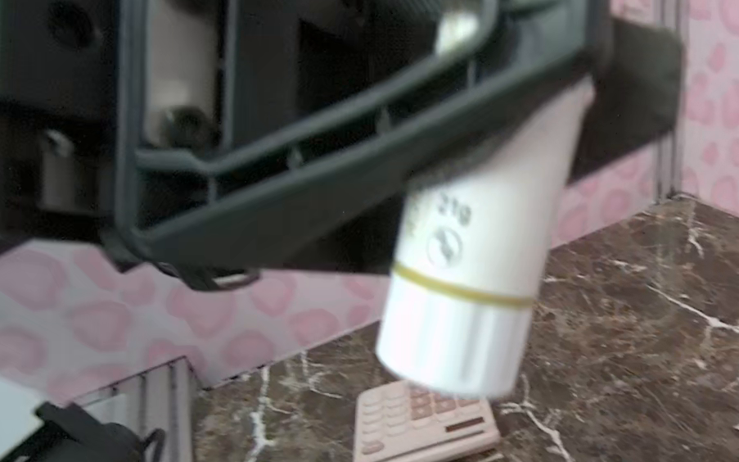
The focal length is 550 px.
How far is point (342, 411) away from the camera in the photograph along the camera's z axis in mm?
546

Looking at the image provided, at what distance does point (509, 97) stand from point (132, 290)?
674 mm

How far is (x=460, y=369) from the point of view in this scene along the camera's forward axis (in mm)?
81

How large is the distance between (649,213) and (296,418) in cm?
54.1

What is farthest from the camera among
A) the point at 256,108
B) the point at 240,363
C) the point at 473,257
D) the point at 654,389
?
the point at 240,363

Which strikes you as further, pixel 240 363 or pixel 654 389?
pixel 240 363

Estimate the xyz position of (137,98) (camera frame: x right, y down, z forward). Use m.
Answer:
(-0.034, -0.018, 0.103)

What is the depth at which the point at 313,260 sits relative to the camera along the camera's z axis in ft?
0.411

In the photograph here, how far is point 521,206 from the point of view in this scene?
3.07 inches

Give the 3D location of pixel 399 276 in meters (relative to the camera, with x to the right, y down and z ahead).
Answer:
(0.005, 0.007, 0.088)

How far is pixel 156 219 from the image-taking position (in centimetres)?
10.2

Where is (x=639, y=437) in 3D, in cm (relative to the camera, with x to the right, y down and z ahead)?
(21.9, 15.8, 39.9)

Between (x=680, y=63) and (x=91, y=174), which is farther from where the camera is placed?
(x=91, y=174)

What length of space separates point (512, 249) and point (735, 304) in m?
0.566

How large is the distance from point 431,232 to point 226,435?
1.756 ft

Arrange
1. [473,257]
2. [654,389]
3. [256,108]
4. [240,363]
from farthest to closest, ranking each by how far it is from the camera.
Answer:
[240,363], [654,389], [256,108], [473,257]

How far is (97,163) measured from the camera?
116 mm

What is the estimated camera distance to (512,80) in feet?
0.224

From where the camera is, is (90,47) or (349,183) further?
(90,47)

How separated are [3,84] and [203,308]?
0.629m

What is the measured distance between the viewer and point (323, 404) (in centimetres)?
56.5

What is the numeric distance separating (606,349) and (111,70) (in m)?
0.503

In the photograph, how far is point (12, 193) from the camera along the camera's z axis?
11.1 cm
